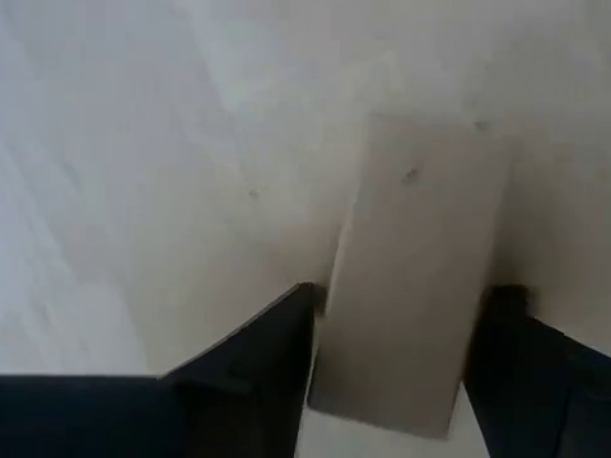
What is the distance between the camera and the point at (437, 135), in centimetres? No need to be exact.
8
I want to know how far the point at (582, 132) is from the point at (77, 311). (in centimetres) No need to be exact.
14
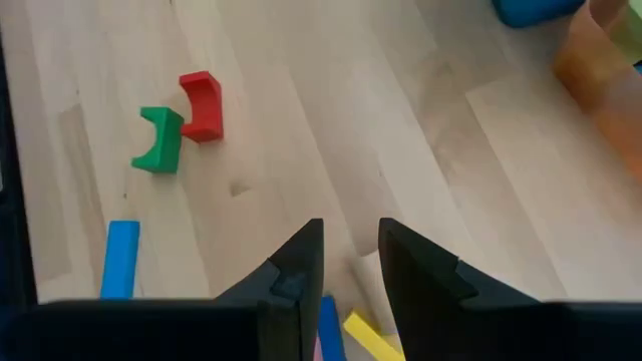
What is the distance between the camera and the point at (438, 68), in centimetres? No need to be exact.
30
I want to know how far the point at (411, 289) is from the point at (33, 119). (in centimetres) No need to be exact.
47
